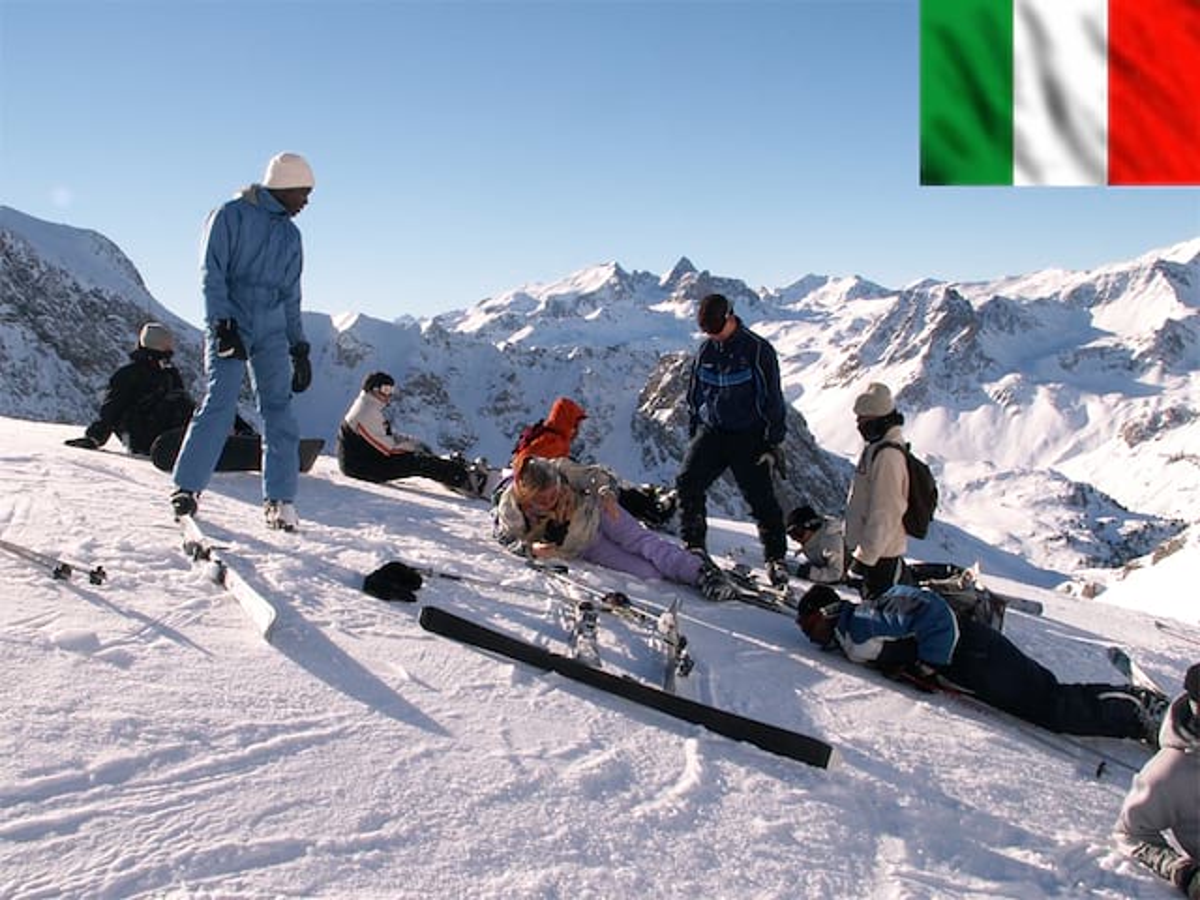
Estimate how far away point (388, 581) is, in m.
5.148
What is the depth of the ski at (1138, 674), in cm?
479.3
